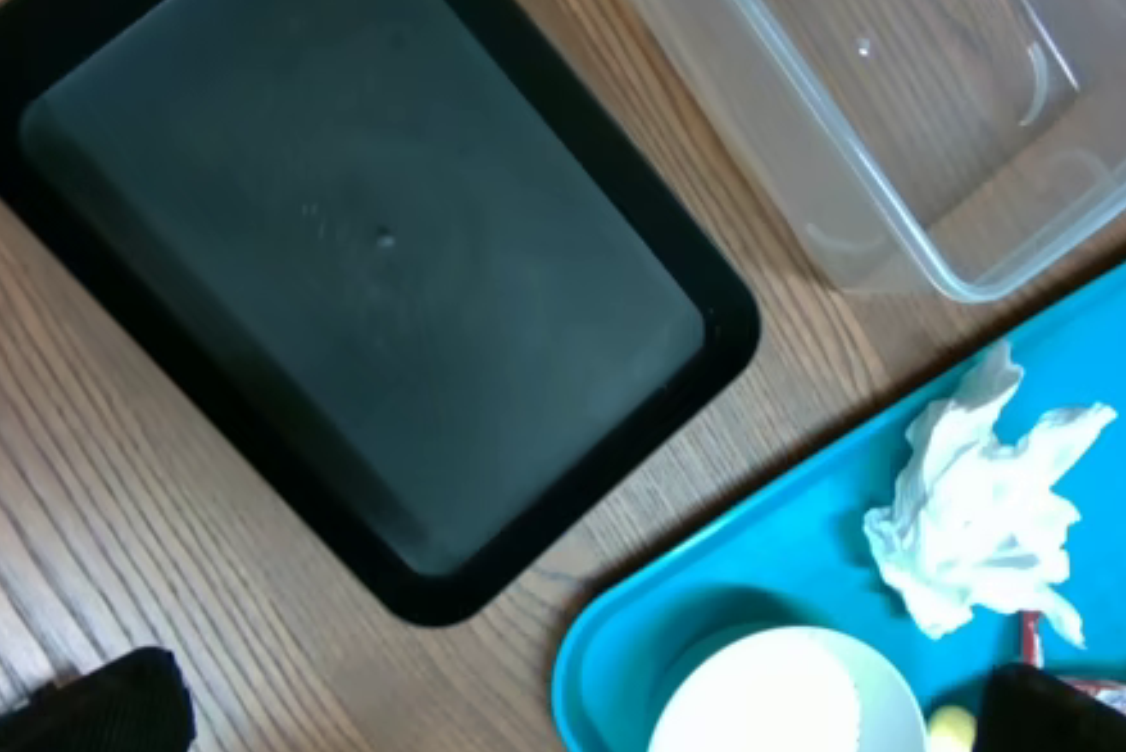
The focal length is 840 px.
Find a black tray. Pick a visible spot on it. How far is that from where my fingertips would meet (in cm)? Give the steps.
Where the fingertips would meet: pixel (578, 696), depth ≈ 9.5 cm
Black tray: pixel (278, 119), depth ≈ 33.6 cm
Ahead = object depth - fingertip depth = 33.6 - 9.5 = 24.1 cm
Right of the fingertips ≈ -12.4 cm
Down from the fingertips ≈ -14.8 cm
Total distance = sqrt(ahead^2 + right^2 + down^2) = sqrt(24.1^2 + (-12.4)^2 + (-14.8)^2) = 30.9 cm
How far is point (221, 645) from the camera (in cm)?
33.8
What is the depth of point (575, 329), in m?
0.358
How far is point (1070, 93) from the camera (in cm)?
39.2
